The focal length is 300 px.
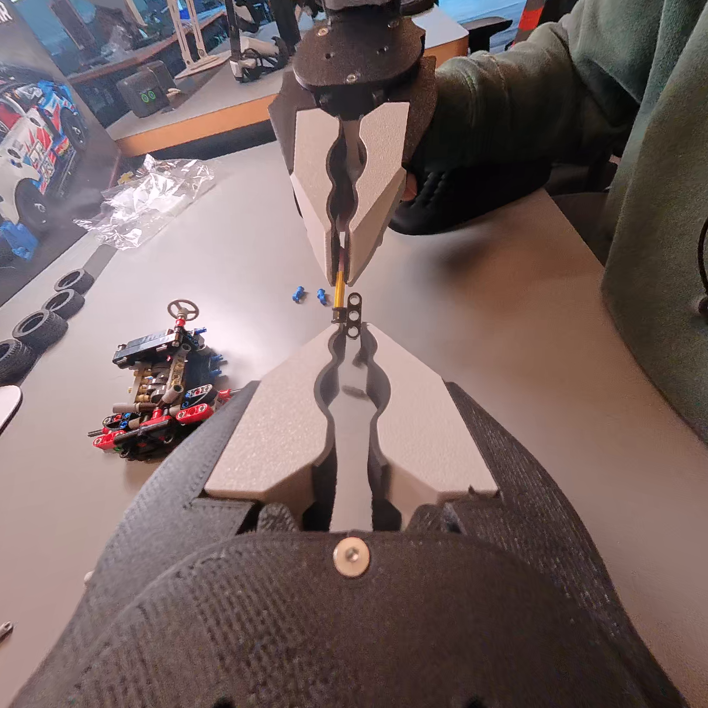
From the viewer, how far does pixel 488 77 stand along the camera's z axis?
0.251 metres

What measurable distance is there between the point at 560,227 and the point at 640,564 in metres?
0.257

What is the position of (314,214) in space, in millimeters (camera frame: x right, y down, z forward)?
(-20, -72, 152)

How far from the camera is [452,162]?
0.280 metres

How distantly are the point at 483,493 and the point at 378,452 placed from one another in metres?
0.025

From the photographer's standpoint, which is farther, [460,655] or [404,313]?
[404,313]

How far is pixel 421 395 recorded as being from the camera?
0.091 meters

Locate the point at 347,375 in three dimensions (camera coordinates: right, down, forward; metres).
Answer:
(-0.005, 0.016, 0.231)

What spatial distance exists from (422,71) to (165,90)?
0.866 meters

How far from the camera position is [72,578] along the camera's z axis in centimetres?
18.8

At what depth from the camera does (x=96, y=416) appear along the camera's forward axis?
26.3cm

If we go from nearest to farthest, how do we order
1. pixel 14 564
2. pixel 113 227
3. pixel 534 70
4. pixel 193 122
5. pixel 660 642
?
1. pixel 660 642
2. pixel 14 564
3. pixel 534 70
4. pixel 113 227
5. pixel 193 122

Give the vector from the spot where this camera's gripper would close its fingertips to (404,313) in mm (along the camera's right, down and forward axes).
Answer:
(43, -20, 101)

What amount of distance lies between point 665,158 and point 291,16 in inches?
33.08

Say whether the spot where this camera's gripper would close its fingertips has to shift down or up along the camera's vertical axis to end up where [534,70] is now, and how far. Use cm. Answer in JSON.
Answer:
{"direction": "up", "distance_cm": 23.5}

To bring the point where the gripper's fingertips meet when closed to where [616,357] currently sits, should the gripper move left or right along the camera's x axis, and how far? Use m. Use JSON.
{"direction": "right", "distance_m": 0.171}

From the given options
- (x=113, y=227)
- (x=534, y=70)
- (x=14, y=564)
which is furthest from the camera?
(x=113, y=227)

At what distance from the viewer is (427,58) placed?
164 mm

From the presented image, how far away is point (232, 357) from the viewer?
0.269m

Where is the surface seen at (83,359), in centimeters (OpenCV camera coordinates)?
(-28.4, 0.6, 31.3)

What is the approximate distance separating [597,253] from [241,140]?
2.109ft

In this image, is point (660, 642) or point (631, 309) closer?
point (660, 642)

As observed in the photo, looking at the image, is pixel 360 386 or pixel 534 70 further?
pixel 534 70

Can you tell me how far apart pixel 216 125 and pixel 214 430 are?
68.7cm

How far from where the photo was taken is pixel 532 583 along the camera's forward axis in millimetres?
47

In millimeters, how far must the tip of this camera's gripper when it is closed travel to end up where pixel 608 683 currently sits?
132

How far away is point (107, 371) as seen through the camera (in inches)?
11.58
